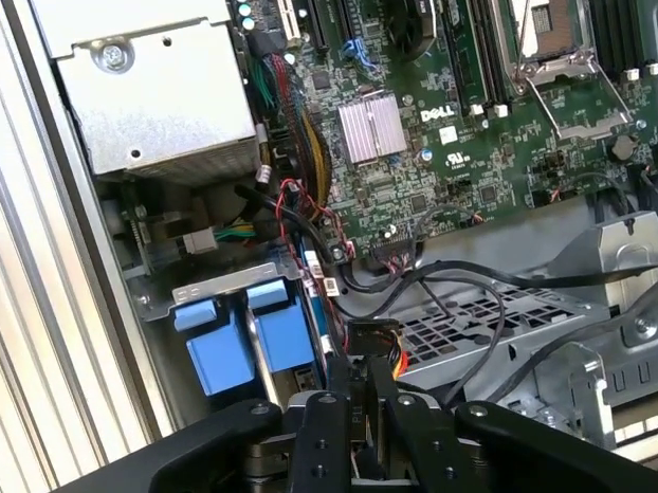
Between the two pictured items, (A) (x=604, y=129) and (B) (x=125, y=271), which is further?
(A) (x=604, y=129)

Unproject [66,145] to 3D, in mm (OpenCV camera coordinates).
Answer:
(-95, -37, 150)

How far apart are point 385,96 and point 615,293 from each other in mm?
207

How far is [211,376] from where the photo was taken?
17.9cm

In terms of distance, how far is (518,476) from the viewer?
0.09 m

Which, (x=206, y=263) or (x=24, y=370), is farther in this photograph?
(x=24, y=370)

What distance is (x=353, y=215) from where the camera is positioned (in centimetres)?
32.2

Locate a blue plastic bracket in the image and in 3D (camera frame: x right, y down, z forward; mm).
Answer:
[223, 358], at (-45, 48, 179)

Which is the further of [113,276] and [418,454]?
[113,276]

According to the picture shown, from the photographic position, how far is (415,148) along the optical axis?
322mm

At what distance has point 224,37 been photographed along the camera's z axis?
0.16 m

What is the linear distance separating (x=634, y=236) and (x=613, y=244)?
0.60 inches

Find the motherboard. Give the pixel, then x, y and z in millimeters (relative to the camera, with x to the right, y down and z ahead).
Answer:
(443, 154), at (90, -71, 328)

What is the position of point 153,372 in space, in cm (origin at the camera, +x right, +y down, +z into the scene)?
(-7.1, 5.1, 16.7)

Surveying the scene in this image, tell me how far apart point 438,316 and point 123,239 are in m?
0.24

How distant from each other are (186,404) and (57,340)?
192mm

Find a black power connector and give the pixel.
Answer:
(375,340)

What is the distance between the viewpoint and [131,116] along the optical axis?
158 mm

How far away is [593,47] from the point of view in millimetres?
334

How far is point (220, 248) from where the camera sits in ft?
0.83
